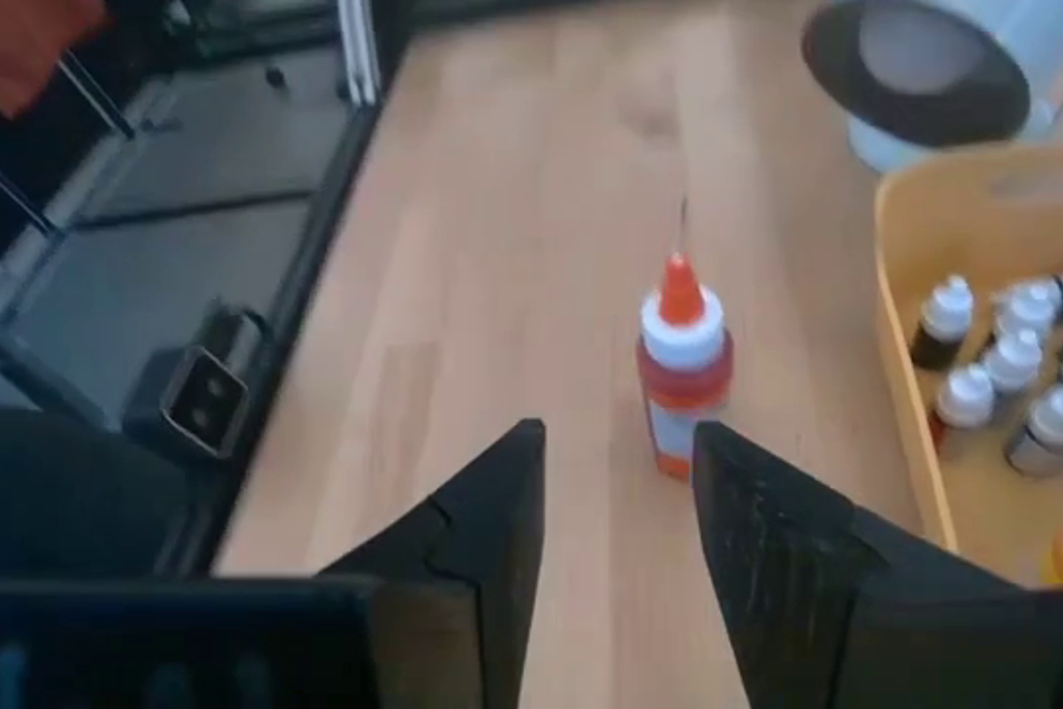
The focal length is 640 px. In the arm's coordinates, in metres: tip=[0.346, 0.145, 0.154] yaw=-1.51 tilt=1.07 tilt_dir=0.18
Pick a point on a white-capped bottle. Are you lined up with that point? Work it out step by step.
White-capped bottle: at (1050, 440)
Spot straight below the gripper: (692, 686)
Offset right in the image ≈ 0.138 m
Offset up in the image ≈ 0.068 m
Image right, in the arm's axes = (cos(yaw), sin(yaw)) = (cos(-1.51), sin(-1.51)) = (0.061, -0.998)
Image up, in the arm's axes = (-sin(yaw), cos(yaw)) = (0.998, 0.061)
Move = offset right × image right + offset up × image up = 0.138 × (0.061, -0.998) + 0.068 × (0.998, 0.061) = (0.076, -0.134) m
Target = tip + move = (0.346, 0.145) + (0.076, -0.134) = (0.422, 0.011) m
Distance to move = √(0.076² + (-0.134)²) = 0.154 m
Lined up (within 0.02 m)? 0.154 ≥ 0.02, so no
